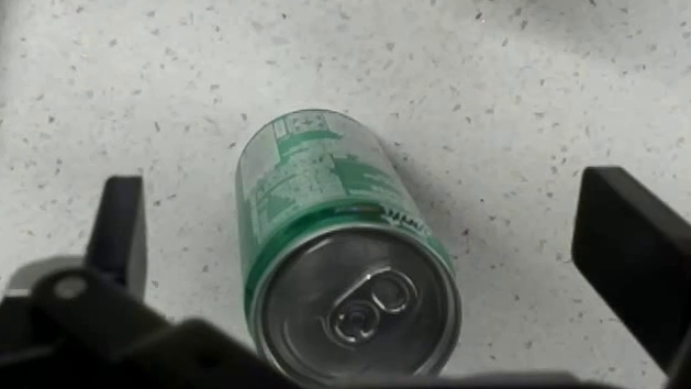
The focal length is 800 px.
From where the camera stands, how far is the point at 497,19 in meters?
0.297

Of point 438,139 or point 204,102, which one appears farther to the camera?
point 438,139

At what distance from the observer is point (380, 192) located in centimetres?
22.2

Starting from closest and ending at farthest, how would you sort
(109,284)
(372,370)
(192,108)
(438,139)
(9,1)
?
(109,284)
(372,370)
(9,1)
(192,108)
(438,139)

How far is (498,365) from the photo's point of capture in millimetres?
353

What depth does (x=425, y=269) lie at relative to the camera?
21.1cm

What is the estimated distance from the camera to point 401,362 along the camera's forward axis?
223 mm

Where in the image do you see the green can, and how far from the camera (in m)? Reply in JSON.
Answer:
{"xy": [319, 182], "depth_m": 0.226}

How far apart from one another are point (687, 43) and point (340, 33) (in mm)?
127

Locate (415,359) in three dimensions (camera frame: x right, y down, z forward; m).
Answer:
(0.017, 0.043, 0.223)

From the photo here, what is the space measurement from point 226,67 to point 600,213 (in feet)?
0.523

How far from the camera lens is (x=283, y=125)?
27.7cm

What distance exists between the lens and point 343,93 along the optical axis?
0.298 metres

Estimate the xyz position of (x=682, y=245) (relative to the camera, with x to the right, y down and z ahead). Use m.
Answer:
(0.052, 0.007, 0.138)

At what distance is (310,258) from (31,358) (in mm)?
107

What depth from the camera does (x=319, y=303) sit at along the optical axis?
0.211 meters
